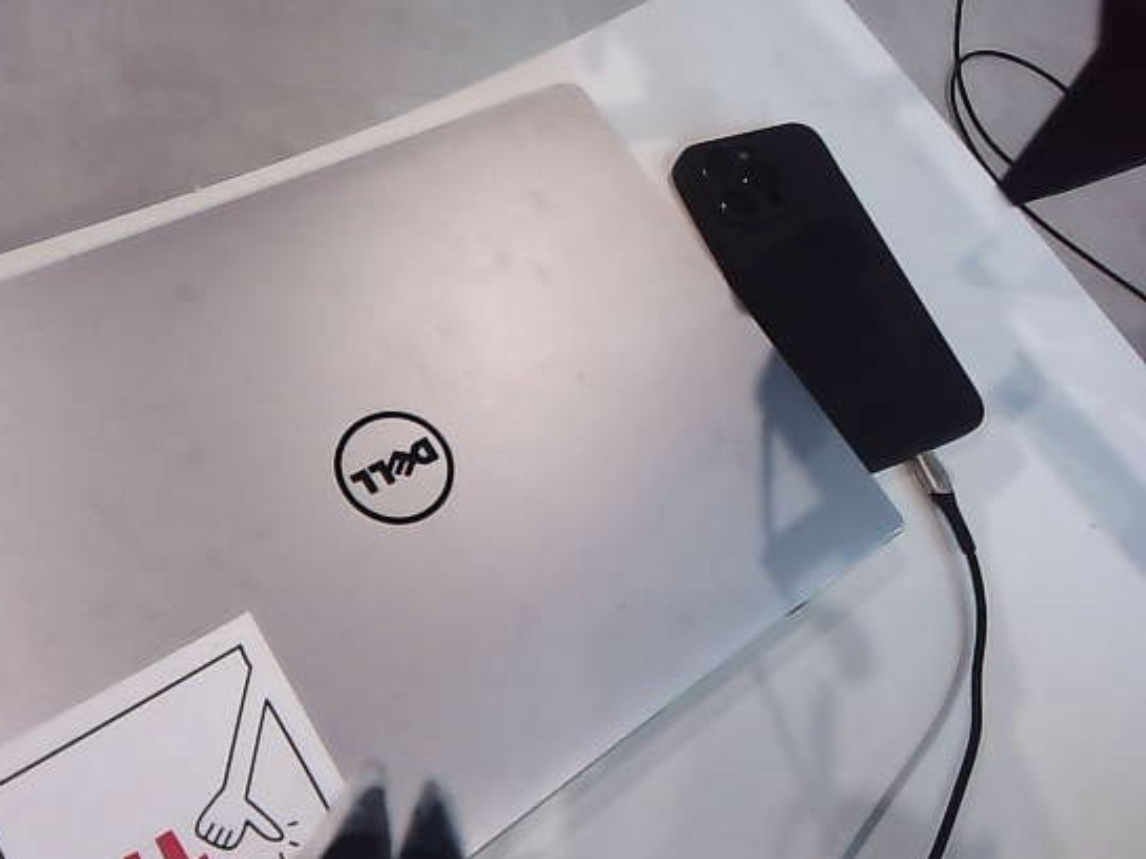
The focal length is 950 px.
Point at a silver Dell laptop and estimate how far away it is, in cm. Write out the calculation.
Pixel: (435, 406)
Edge pixels: (227, 205), (431, 776)
Size in the image = √((431 − 227)² + (776 − 205)²) = 606 px
Physical size ≈ 20.5 cm
Distance = focal length × physical size / size in the image = 950 × 20.5 / 606 = 32.1 cm
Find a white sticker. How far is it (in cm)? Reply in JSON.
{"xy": [154, 813], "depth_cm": 26.0}
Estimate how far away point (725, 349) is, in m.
0.372
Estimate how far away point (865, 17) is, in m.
1.618
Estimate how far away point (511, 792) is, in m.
0.287
